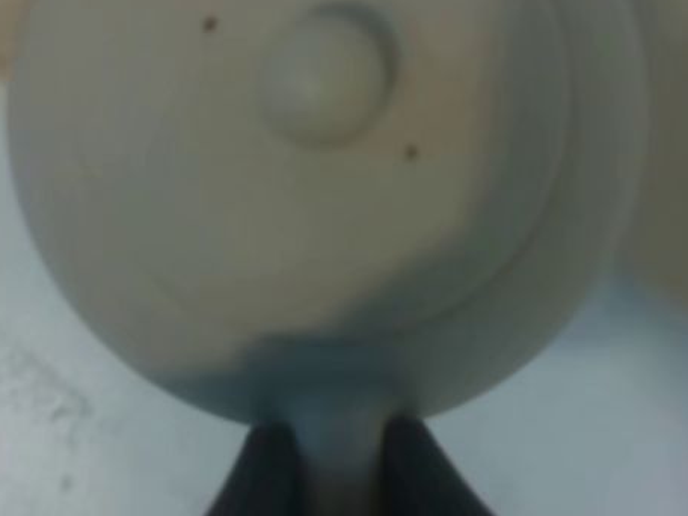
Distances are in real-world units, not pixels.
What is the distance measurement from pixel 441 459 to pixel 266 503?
0.85 inches

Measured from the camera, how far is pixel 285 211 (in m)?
0.15

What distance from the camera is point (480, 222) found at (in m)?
0.15

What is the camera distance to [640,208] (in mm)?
230

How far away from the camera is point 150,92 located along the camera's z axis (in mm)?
146

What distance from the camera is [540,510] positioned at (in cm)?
24.4

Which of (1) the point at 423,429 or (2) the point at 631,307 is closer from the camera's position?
(1) the point at 423,429

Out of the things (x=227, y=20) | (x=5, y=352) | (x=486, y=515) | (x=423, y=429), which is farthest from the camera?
(x=5, y=352)

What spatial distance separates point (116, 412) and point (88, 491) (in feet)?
0.07

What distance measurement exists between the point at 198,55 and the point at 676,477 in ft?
0.57

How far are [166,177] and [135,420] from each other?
0.10 metres

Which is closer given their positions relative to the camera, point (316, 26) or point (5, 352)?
point (316, 26)

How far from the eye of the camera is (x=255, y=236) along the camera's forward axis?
0.15 meters

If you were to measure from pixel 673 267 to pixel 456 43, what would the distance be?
0.11 meters

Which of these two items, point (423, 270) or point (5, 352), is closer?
point (423, 270)

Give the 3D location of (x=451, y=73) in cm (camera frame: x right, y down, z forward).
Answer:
(1.7, -3.0, 15.0)

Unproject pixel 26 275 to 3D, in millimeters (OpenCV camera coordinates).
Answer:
(-79, 4, 226)

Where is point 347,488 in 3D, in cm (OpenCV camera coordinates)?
(0.0, 2.7, 10.9)

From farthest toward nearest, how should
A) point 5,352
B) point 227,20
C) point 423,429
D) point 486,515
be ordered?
1. point 5,352
2. point 227,20
3. point 423,429
4. point 486,515

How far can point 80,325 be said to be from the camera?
0.23 m

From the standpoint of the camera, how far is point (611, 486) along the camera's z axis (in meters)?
0.24

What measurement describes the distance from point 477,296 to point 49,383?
12.4 cm

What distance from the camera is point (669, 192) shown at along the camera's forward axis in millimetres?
230
